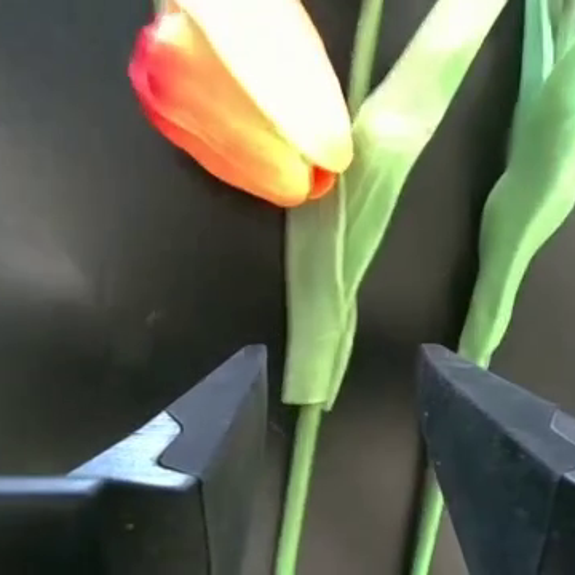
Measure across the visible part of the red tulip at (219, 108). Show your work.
Physical size ≈ 3.6 cm
Opposite edges: (161, 133), (329, 63)
Size in pixels = √((329 - 161)² + (133 - 63)²) = 182 px
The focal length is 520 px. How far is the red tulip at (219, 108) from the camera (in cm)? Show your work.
Distance = focal length × physical size / size in pixels = 520 × 3.6 / 182 = 10.3 cm
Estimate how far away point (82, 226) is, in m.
0.123
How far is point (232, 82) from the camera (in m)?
0.095
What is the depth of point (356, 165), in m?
0.113
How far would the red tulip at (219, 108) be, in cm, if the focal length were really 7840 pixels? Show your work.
Distance = focal length × physical size / size in pixels = 7840 × 3.6 / 182 = 155.1 cm
